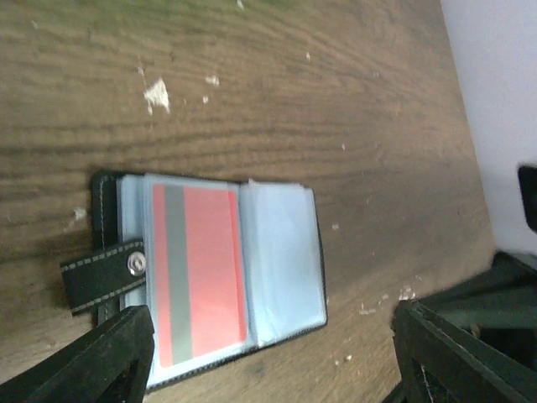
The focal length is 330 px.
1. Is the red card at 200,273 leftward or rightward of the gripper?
Left.
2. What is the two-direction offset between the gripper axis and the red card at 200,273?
3.8cm to the left; 3.2cm down.
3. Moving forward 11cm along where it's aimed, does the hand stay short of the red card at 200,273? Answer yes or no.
No.
